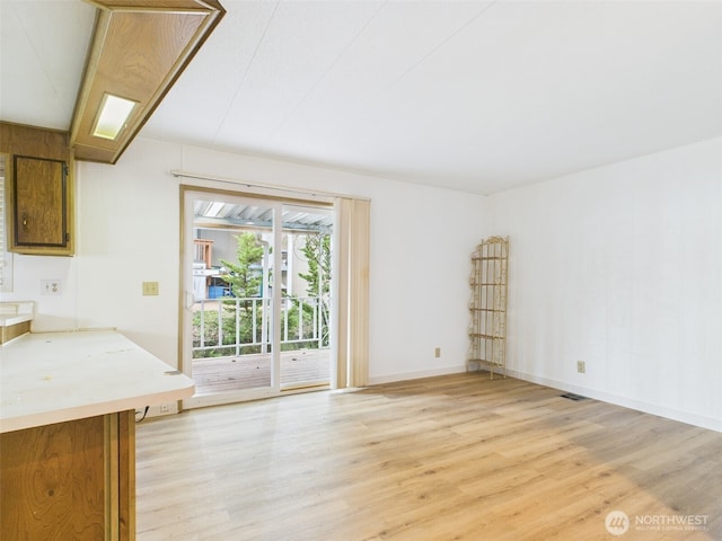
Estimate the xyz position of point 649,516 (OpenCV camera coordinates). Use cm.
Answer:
(146, 125, 185)

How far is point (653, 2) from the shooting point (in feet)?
5.02

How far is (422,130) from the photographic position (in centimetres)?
285

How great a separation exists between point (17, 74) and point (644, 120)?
3913mm

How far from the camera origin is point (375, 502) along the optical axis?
1.95 metres

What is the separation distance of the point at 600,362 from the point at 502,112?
276cm

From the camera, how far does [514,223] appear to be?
4.63 metres

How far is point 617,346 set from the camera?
3586 millimetres

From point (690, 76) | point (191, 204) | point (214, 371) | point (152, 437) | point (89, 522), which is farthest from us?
point (214, 371)

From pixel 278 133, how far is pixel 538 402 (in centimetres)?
347

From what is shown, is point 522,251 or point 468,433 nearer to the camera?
point 468,433

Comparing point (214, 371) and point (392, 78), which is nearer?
point (392, 78)

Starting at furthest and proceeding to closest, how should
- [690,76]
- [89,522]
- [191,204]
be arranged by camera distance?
[191,204], [690,76], [89,522]

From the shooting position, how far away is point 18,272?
2594 millimetres

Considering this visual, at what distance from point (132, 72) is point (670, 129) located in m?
3.60

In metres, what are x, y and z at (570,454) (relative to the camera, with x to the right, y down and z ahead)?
(1.43, 1.26, 2.51)

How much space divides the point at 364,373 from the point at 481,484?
1.95 m

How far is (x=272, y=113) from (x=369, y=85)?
78 centimetres

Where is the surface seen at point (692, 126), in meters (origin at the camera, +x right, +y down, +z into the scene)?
(2.51, -1.09, 2.77)

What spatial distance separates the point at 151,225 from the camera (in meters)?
3.11

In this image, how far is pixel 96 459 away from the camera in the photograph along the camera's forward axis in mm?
1084

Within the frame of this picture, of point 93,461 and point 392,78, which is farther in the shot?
point 392,78

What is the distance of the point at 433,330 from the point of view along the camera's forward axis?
458 centimetres
